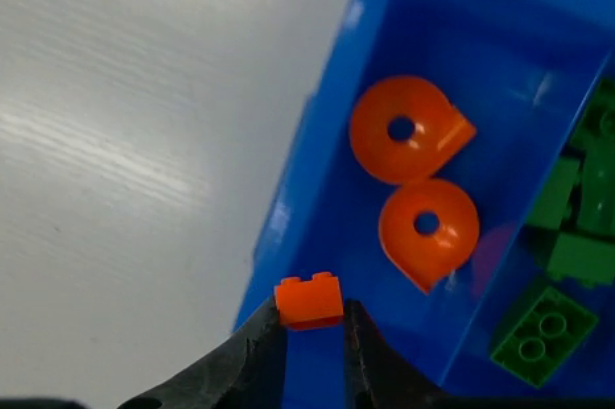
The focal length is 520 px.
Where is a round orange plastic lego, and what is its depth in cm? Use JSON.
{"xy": [403, 156], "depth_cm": 24.2}
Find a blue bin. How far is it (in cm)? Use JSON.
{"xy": [516, 37], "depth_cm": 21.7}
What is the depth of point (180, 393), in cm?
8.1
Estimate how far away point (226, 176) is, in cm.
26.7
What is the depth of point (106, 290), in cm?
29.1
